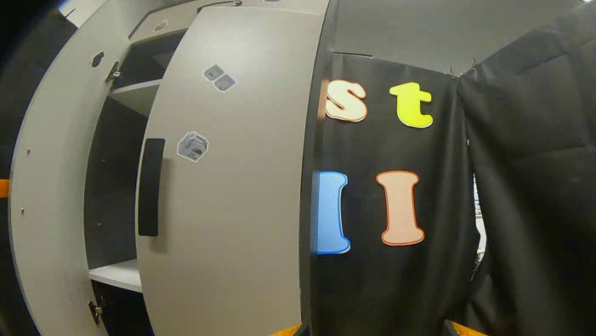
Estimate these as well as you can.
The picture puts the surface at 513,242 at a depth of 24.9 inches.
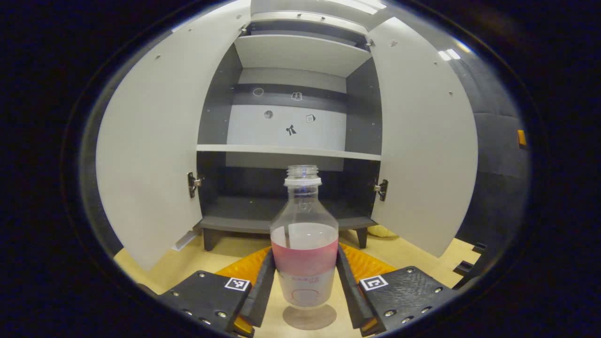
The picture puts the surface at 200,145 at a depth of 11.2 inches.
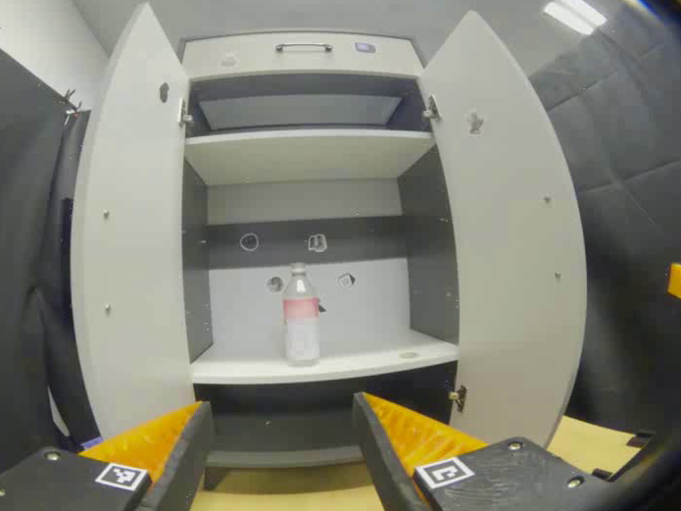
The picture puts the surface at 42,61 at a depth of 33.3 inches.
